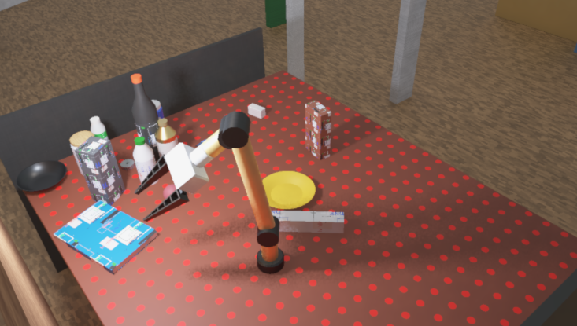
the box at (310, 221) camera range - 1.4 m
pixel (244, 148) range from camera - 1.0 m
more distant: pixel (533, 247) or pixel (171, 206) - pixel (533, 247)
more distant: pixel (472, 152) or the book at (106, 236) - pixel (472, 152)
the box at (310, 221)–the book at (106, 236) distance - 0.6 m
